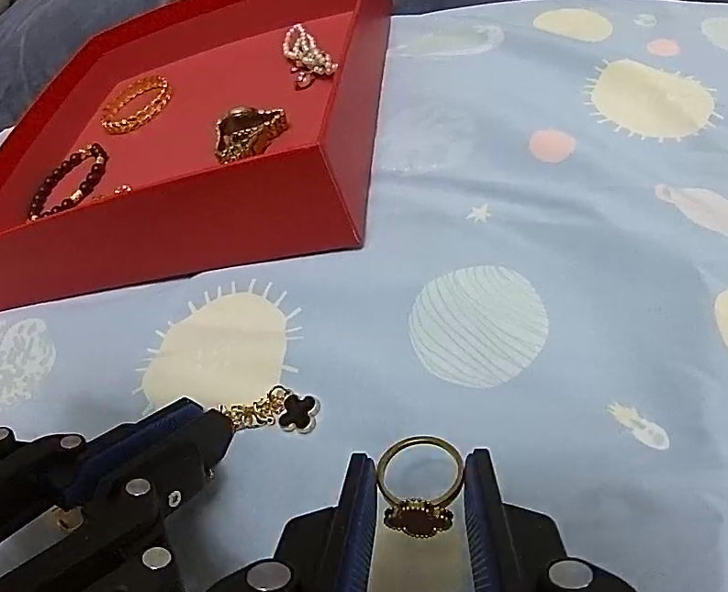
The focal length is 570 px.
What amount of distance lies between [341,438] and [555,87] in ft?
0.65

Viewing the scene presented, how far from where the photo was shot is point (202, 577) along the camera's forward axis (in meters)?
0.15

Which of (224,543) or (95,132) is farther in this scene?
(95,132)

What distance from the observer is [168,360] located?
212 mm

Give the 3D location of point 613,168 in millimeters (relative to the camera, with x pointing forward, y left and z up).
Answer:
(210, -100, 53)

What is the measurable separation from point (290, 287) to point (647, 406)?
135 millimetres

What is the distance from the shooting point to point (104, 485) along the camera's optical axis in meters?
0.14

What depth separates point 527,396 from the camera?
0.16 m

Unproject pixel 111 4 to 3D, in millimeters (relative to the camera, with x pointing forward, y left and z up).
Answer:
(781, 427, 482)

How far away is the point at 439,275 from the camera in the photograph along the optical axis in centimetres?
20.2

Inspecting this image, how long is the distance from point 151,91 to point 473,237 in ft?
0.94

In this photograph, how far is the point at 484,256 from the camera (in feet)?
0.66

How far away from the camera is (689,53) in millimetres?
254

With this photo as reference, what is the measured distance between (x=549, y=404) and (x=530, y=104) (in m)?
0.16

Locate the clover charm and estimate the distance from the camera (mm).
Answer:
[295,412], 182 mm

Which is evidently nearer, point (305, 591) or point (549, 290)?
point (305, 591)

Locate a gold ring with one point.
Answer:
(419, 488)

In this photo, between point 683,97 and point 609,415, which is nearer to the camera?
point 609,415

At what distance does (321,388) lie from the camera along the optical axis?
185mm
